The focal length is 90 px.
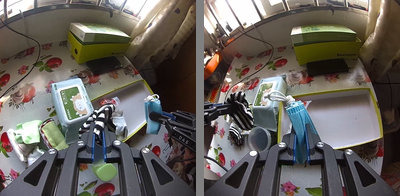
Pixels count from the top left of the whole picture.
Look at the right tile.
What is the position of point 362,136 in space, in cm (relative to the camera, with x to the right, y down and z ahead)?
(16.9, 10.5, 19.8)

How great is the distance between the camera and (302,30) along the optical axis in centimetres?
27.8

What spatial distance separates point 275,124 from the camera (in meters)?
0.240

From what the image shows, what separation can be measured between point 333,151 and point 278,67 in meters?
0.414

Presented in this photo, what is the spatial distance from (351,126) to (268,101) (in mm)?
237

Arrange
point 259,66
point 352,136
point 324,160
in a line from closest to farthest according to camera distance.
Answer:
point 324,160, point 352,136, point 259,66

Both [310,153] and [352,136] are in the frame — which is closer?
[310,153]

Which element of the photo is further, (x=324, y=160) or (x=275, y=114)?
(x=275, y=114)

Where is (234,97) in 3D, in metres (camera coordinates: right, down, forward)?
(-0.122, -0.003, 0.135)

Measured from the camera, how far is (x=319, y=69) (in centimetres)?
33.7

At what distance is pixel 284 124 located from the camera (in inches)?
9.94

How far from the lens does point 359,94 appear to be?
256 mm

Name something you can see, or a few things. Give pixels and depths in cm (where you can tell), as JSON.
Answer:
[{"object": "clear round plastic lid", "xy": [259, 139]}, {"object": "striped sock", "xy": [241, 111], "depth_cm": 14.9}, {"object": "green label", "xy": [268, 93]}, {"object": "tray", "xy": [375, 105], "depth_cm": 20.5}, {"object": "fruit-patterned oilcloth table", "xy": [251, 74], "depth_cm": 44.2}]

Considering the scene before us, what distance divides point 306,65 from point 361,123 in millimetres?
292

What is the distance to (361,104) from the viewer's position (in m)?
0.242

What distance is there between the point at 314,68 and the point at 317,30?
147 mm

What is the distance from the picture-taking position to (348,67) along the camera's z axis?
1.028ft

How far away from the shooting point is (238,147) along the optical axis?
0.257 metres
